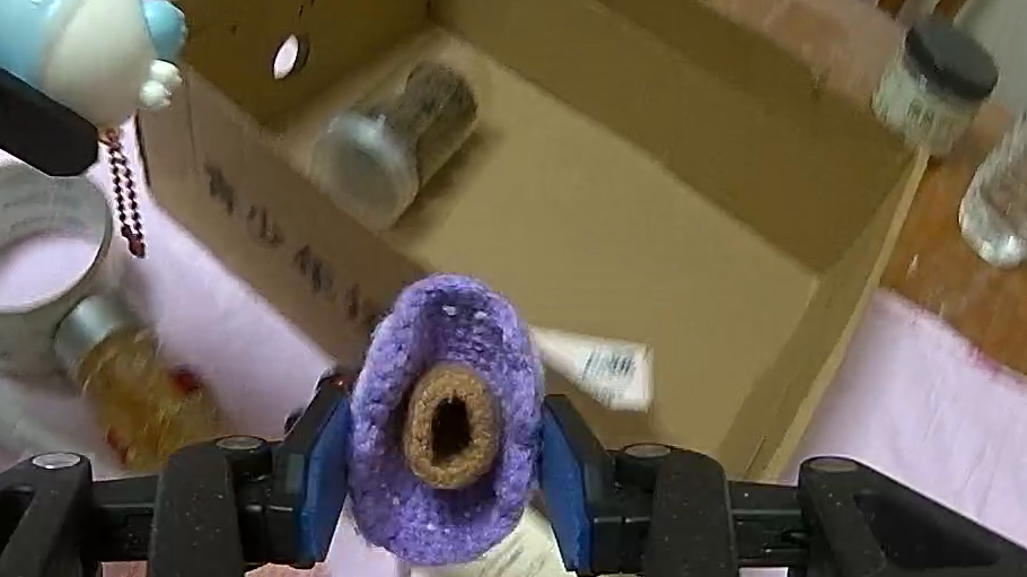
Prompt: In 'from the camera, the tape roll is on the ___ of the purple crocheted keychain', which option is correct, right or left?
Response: left

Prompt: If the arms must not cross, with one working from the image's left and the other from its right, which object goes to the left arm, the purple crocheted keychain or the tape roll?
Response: the tape roll

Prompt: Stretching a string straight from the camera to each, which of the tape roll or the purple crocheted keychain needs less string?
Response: the purple crocheted keychain

